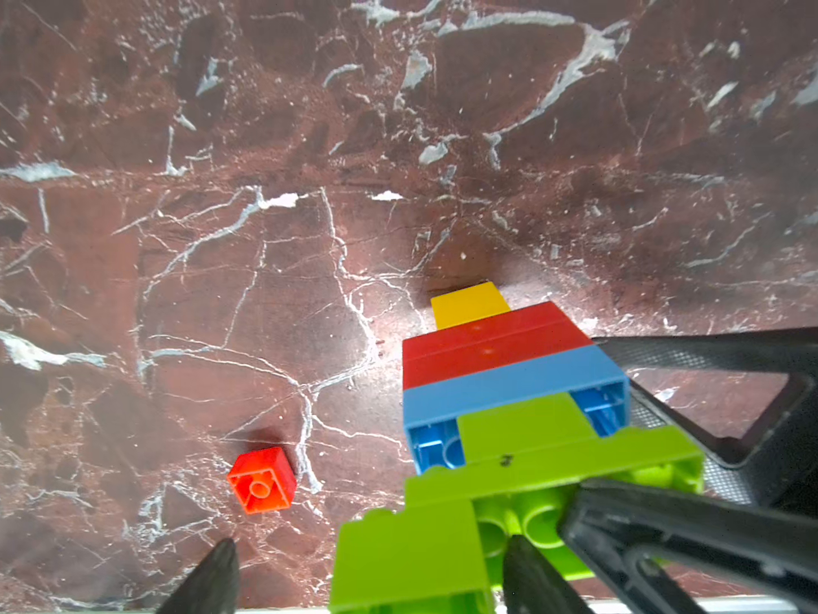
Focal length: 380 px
The side of the image the small lime-green lego brick @ (412, 608) must move toward to reach the red lego brick @ (261, 474) is the left.
Pushing the red lego brick @ (261, 474) to the small lime-green lego brick @ (412, 608) moves it, in depth from the camera, closer
